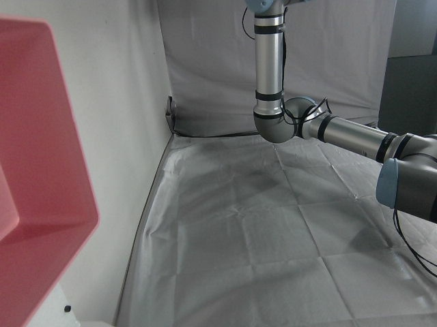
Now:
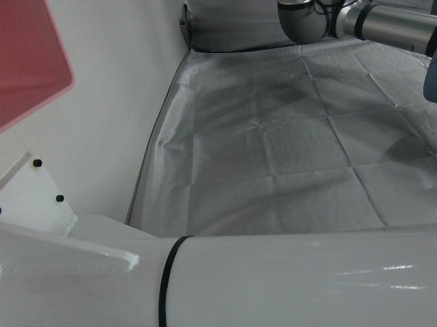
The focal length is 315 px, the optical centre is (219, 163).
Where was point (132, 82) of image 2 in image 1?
[124, 175]
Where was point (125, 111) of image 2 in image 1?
[117, 204]
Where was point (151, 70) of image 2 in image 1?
[140, 159]
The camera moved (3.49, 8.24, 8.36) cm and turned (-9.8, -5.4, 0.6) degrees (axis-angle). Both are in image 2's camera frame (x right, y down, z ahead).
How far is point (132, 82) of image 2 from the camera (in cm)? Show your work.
Same point in image 1: (124, 175)
Lens distortion: small
With the camera's turn undone = (124, 175) rotated by (9.8, 5.4, -0.6) degrees = (155, 122)
Disparity in y = 122 - 82 = 40 px
Pixels from centre = 122 - 163 = -41 px
Depth = (focal length * move down - pixels from centre * move ahead) / disparity = (315 * 8.24 - (-41) * 8.36) / 40 = (2595.6 - (-342.76)) / 40 = 2938.36 / 40 = 73.5 cm
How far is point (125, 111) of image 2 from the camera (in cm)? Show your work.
Same point in image 1: (117, 204)
Lens distortion: small
With the camera's turn undone = (117, 204) rotated by (9.8, 5.4, -0.6) degrees = (150, 150)
Disparity in y = 150 - 111 = 39 px
Pixels from centre = 150 - 163 = -13 px
Depth = (focal length * move down - pixels from centre * move ahead) / disparity = (315 * 8.24 - (-13) * 8.36) / 39 = (2595.6 - (-108.68)) / 39 = 2704.28 / 39 = 69.3 cm
